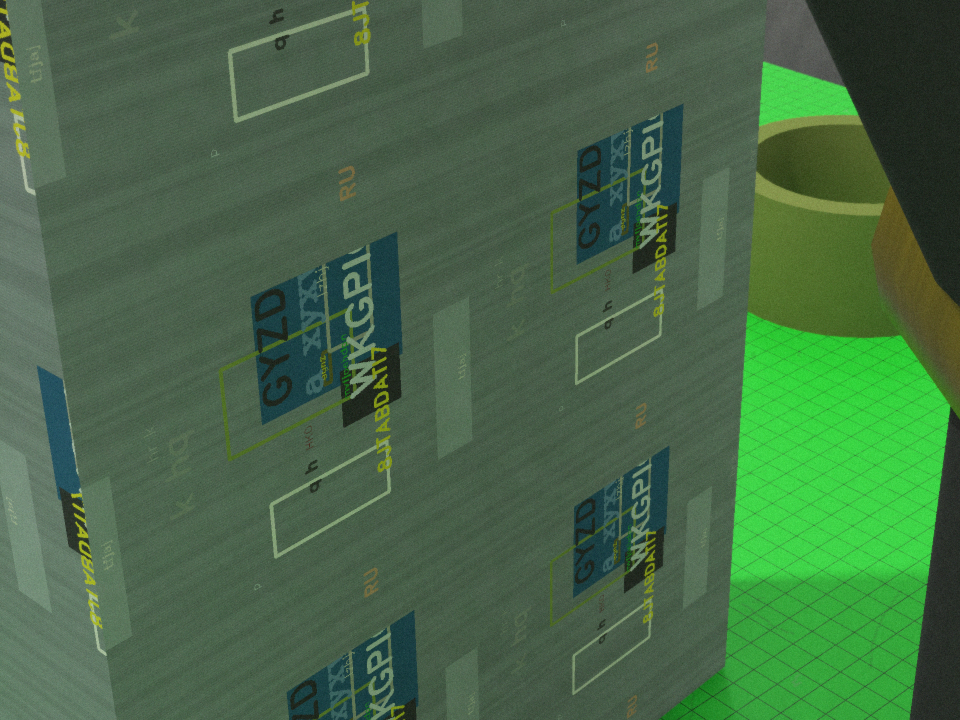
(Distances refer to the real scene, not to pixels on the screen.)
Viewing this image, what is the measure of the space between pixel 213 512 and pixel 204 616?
0.020m

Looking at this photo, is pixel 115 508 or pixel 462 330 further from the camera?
pixel 462 330

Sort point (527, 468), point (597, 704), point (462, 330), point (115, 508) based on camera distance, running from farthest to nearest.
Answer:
point (597, 704) → point (527, 468) → point (462, 330) → point (115, 508)

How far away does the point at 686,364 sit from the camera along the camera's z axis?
40.2 cm

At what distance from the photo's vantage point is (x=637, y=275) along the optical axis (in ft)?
1.232

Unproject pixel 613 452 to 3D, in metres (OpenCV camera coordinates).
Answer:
(0.030, 0.021, 0.391)

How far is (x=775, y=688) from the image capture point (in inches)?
18.09

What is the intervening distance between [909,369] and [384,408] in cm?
32.6

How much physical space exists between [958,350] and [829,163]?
0.442m

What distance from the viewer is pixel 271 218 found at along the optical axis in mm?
290

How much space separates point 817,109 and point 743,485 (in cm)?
33.1

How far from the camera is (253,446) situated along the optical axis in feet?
0.999

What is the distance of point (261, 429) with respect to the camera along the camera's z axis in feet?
0.999

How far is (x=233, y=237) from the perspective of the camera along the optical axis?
11.22 inches

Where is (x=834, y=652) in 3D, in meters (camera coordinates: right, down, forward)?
(0.096, 0.079, 0.472)

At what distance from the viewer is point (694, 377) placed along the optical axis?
1.334ft

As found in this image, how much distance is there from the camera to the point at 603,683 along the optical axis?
42.1 centimetres

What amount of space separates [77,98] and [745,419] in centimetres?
36.2

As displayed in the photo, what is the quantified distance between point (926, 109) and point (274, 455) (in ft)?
0.436

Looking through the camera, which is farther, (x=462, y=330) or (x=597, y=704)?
(x=597, y=704)

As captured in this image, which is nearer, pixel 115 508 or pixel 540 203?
pixel 115 508

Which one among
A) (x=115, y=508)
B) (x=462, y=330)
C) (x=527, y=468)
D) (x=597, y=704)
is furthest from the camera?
(x=597, y=704)

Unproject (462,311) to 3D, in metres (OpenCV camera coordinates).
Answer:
(-0.003, -0.009, 0.335)
